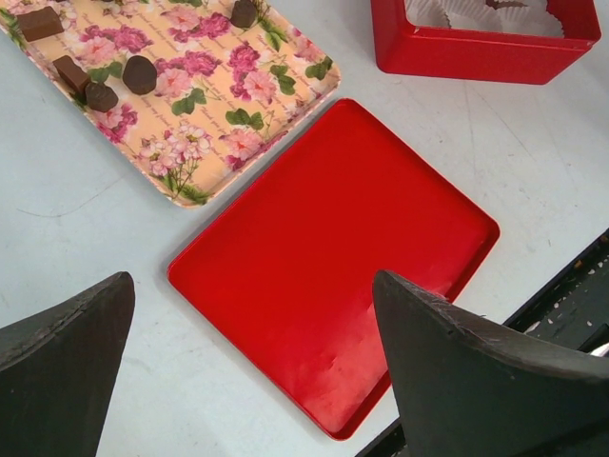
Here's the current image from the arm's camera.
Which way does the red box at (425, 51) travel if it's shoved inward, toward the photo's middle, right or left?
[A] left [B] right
[A] left
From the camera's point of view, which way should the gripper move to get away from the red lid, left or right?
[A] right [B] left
[B] left
